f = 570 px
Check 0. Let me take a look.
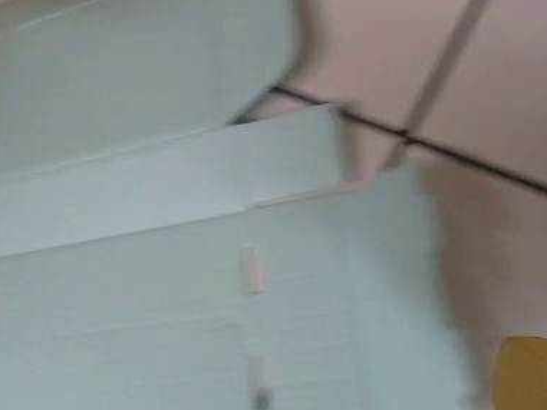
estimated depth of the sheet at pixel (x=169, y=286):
25.6 cm
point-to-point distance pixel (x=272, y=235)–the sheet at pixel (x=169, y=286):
5.3 cm
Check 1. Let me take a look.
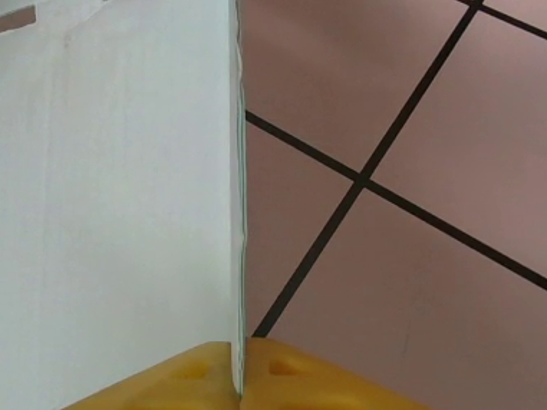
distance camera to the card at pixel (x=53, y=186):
13.8 cm
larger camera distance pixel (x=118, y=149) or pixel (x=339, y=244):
pixel (x=339, y=244)
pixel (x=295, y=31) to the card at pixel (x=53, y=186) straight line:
13.5 cm
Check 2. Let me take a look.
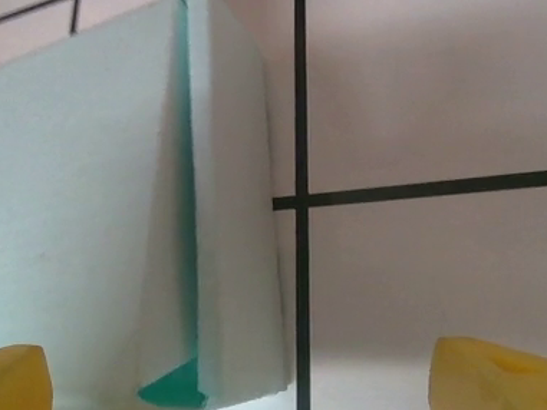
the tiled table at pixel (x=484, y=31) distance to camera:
15.4 cm
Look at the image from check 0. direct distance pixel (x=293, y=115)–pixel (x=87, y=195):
11.4 cm
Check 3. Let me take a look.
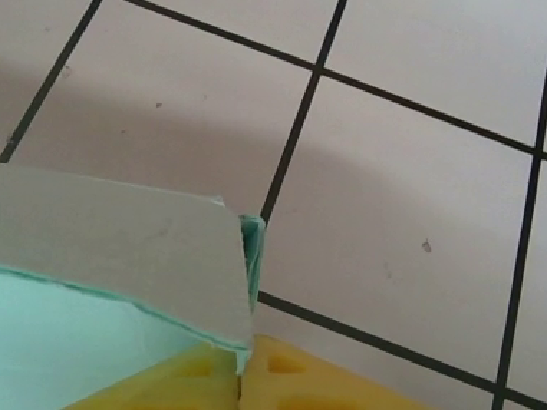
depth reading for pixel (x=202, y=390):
7.5 cm
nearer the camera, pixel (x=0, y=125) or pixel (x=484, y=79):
pixel (x=0, y=125)
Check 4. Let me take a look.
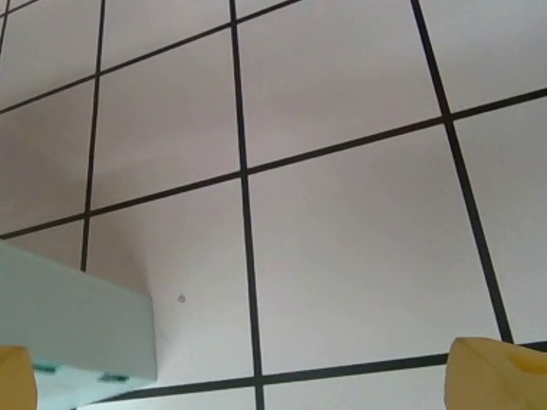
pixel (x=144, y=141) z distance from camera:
32.3 cm
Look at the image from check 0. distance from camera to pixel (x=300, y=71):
26.7 cm
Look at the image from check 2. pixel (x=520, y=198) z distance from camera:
14.1 cm
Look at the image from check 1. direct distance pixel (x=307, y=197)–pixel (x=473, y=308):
6.5 cm
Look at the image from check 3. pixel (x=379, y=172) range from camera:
23.2 cm
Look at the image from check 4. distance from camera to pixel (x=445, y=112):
25.8 cm
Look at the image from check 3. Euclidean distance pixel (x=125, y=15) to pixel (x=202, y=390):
19.9 cm
